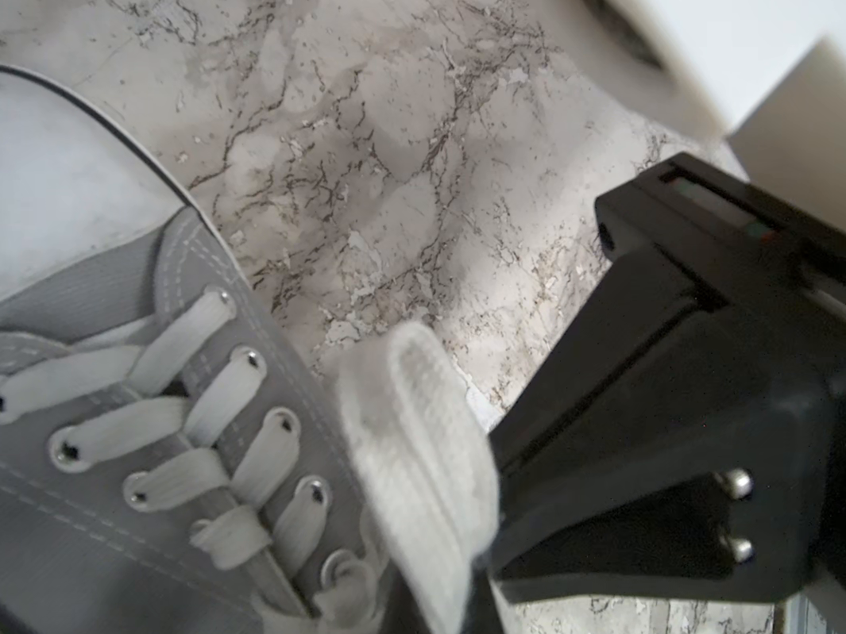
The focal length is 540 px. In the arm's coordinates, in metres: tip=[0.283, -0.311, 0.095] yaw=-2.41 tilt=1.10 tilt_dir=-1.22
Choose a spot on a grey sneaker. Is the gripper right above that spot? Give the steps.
Grey sneaker: pixel (53, 415)
Going straight down, the gripper lands at: (368, 582)
Offset right in the picture ~ -0.063 m
Offset up in the picture ~ 0.027 m
Picture right, in the arm's axes = (cos(yaw), sin(yaw)) = (cos(-2.41), sin(-2.41)) = (-0.744, -0.668)
Picture up, in the arm's axes = (-sin(yaw), cos(yaw)) = (0.668, -0.744)
Move = offset right * picture right + offset up * picture up = -0.063 * (-0.744, -0.668) + 0.027 * (0.668, -0.744) = (0.065, 0.022) m
Goal = tip + move = (0.283, -0.311) + (0.065, 0.022) = (0.348, -0.289) m
Distance to move = sqrt(0.065**2 + 0.022**2) = 0.069 m
Lined up (within 0.02 m)? 0.069 >= 0.02, so no
